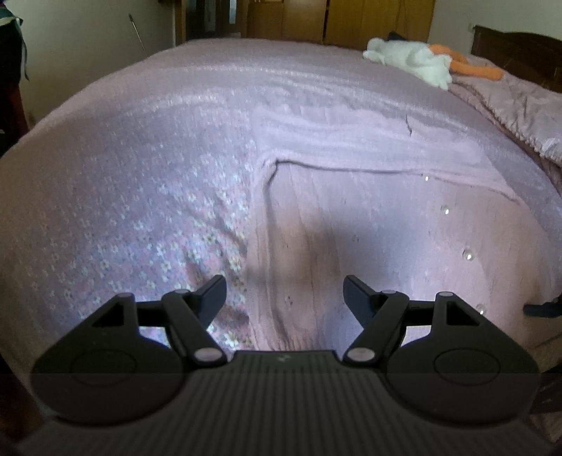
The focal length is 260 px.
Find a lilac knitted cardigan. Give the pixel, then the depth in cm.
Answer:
(369, 210), 26.9 cm

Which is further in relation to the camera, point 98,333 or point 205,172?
point 205,172

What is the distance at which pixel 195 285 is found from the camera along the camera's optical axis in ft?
0.62

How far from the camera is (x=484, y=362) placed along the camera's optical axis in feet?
0.15

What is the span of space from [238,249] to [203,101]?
0.35m

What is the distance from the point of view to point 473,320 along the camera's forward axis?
0.216ft

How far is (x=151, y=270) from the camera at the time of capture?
0.20 meters

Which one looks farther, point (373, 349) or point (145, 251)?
point (145, 251)

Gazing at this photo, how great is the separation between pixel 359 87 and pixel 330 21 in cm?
229.6

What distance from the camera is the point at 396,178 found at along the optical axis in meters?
0.32

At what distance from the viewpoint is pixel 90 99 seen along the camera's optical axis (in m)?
0.48

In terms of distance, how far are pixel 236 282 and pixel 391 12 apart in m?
3.15

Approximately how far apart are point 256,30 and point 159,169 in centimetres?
302.5

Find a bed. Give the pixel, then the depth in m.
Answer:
(123, 175), 0.276 m

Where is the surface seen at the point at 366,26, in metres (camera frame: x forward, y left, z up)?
(2.148, -0.868, 2.053)

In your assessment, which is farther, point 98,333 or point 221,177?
point 221,177

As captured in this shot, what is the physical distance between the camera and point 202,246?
0.21m

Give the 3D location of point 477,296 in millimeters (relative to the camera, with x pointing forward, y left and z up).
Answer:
(206, -197, -81)

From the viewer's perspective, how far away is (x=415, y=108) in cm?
56.1
